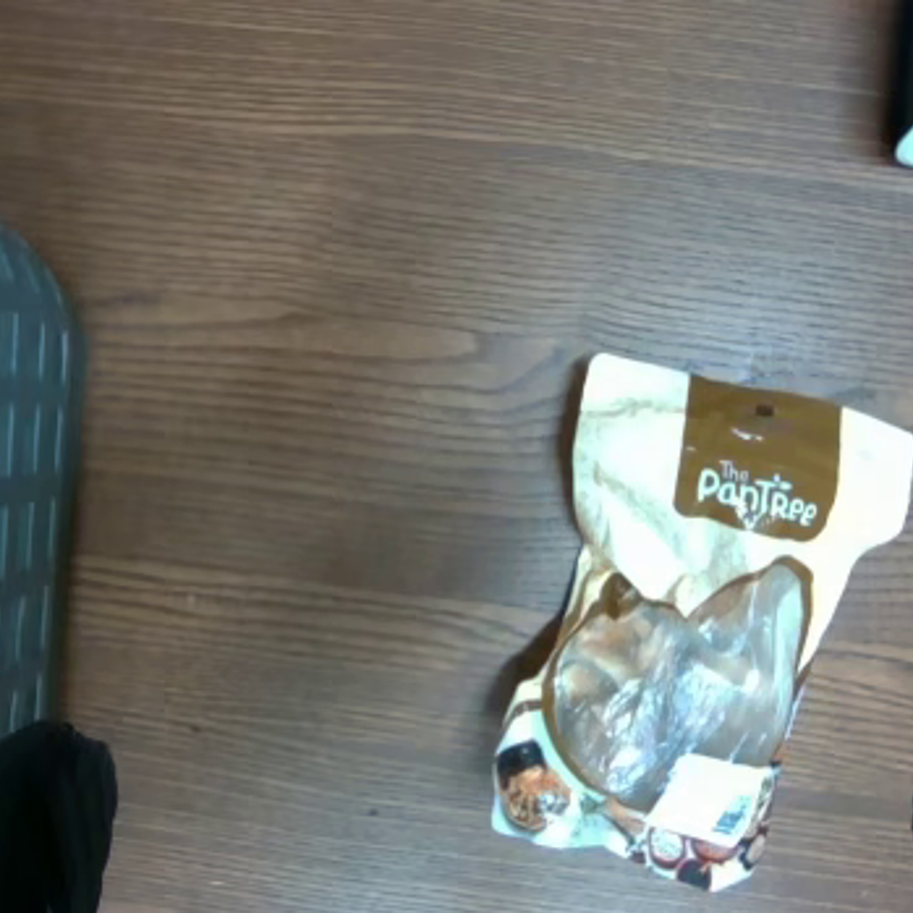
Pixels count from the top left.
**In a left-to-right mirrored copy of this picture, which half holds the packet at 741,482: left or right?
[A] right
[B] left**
B

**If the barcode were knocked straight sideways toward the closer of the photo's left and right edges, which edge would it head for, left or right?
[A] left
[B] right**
B

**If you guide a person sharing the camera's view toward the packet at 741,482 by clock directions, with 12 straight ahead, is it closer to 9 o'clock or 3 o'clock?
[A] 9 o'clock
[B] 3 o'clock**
B

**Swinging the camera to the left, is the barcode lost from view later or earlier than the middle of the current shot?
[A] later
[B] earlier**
B

